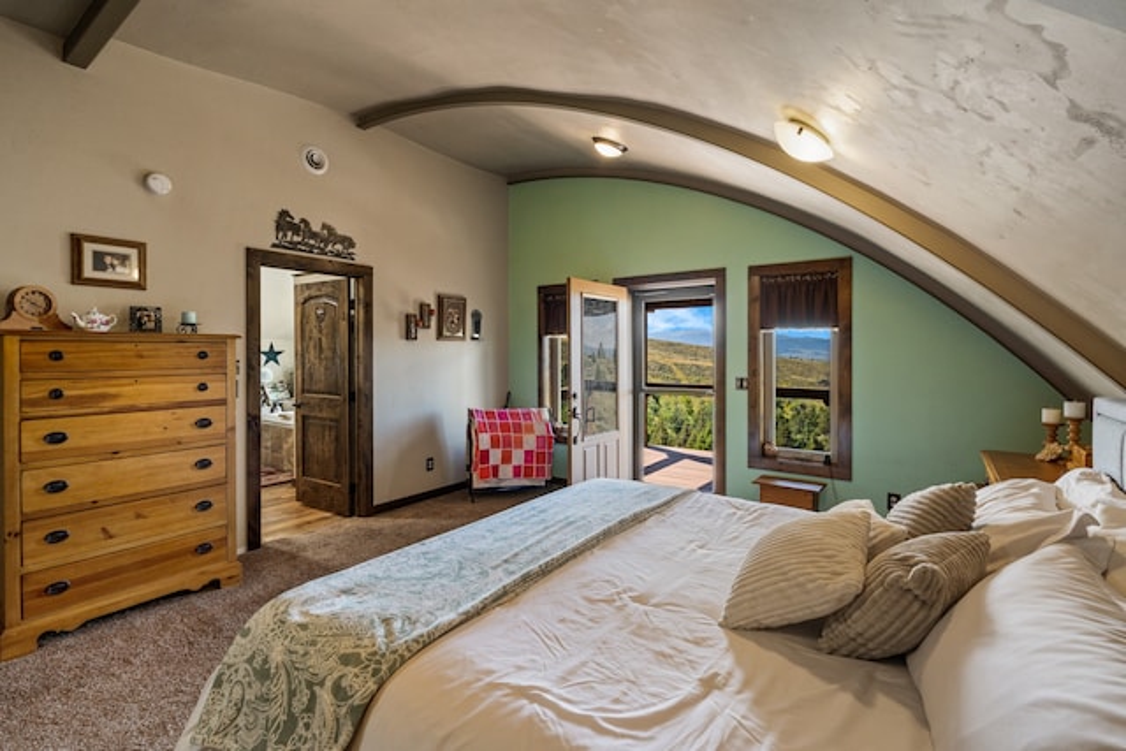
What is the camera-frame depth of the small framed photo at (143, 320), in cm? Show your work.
Edges: (128, 319), (162, 319)
Physical span across the view ~ 18.8 cm
Span in the image = 162 - 128 = 34 px
Focal length ~ 540 px
Depth = focal length * physical span / span in the image = 540 * 18.8 / 34 = 298.6 cm
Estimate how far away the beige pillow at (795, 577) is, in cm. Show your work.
Edges: (733, 580), (865, 580)
Physical span across the view ~ 31.6 cm
Span in the image = 865 - 733 = 132 px
Depth = focal length * physical span / span in the image = 540 * 31.6 / 132 = 129.3 cm
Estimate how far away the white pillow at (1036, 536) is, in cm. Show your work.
Edges: (986, 565), (1094, 520)
Physical span across the view ~ 28.9 cm
Span in the image = sqrt((1094 - 986)**2 + (565 - 520)**2) = 117 px
Depth = focal length * physical span / span in the image = 540 * 28.9 / 117 = 133.4 cm
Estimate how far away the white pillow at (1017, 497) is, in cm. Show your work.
Edges: (976, 502), (1056, 492)
Physical span across the view ~ 25.2 cm
Span in the image = sqrt((1056 - 976)**2 + (502 - 492)**2) = 81 px
Depth = focal length * physical span / span in the image = 540 * 25.2 / 81 = 168.0 cm
